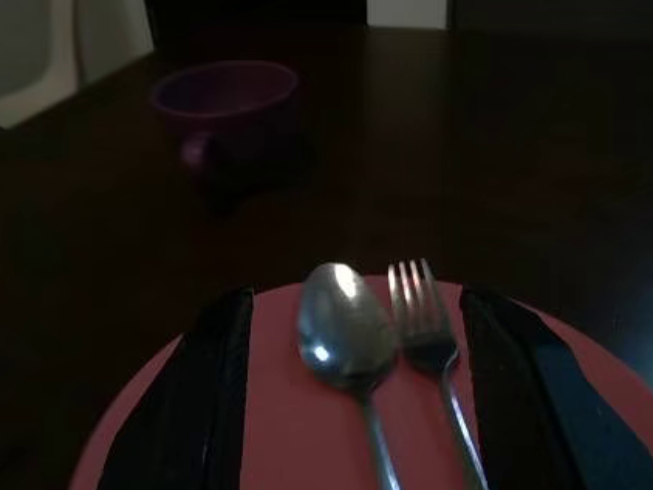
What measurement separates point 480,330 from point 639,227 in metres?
0.30

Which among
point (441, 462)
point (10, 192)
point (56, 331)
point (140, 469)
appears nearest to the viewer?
point (140, 469)

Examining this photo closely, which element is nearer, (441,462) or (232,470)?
(232,470)

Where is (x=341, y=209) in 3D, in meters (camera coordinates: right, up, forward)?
(0.009, 0.022, 0.393)

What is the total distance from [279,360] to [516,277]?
0.458 ft

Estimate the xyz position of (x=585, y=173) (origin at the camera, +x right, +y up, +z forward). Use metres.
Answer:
(0.170, 0.047, 0.420)

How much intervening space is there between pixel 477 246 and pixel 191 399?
29.7 centimetres

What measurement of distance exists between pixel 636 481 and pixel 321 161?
39.0 centimetres

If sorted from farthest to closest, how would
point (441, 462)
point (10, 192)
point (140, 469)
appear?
point (10, 192) > point (441, 462) > point (140, 469)

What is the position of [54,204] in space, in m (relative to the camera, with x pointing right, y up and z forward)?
(-0.183, 0.027, 0.411)

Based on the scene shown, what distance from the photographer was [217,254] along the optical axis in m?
0.35

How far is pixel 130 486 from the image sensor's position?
0.07 metres

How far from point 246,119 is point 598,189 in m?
0.23

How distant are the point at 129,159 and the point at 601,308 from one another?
0.33 meters

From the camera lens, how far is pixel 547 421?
76mm

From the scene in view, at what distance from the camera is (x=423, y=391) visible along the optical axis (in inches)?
9.41

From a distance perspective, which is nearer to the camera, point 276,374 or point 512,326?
point 512,326

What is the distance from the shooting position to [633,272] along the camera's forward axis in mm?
329

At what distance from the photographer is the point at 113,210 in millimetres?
400

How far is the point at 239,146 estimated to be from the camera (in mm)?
397

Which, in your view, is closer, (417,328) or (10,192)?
(417,328)

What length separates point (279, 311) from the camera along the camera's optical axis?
0.28 m

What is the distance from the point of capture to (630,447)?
0.07 meters
